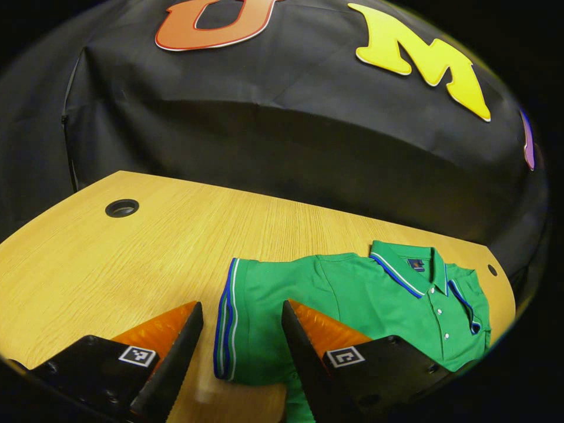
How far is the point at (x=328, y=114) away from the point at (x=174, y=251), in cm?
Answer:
Roughly 32.3 centimetres.
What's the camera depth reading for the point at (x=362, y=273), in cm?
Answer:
Roughly 20.5 centimetres.
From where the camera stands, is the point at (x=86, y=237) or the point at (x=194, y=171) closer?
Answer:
The point at (x=86, y=237).
